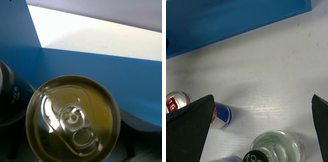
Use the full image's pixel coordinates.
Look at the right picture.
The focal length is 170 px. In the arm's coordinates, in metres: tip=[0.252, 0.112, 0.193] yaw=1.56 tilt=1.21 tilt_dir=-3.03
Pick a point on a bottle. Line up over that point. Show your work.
Bottle: at (286, 147)
Spot straight below the gripper: (297, 118)
Offset right in the image ≈ 0.005 m, ignoring height (the point only appears left of the landing spot because of the viewpoint)
Offset up in the image ≈ -0.043 m
Image right, in the arm's axes = (cos(yaw), sin(yaw)) = (cos(1.56), sin(1.56)) = (0.011, 1.000)
Image up, in the arm's axes = (-sin(yaw), cos(yaw)) = (-1.000, 0.011)
Move = offset right * image right + offset up * image up = 0.005 * (0.011, 1.000) + (-0.043) * (-1.000, 0.011) = (0.043, 0.005) m
Target = tip + move = (0.252, 0.112) + (0.043, 0.005) = (0.295, 0.117) m
Distance to move = sqrt(0.043^2 + 0.005^2) = 0.043 m
Lined up already (within 0.02 m)? 0.043 >= 0.02, so no
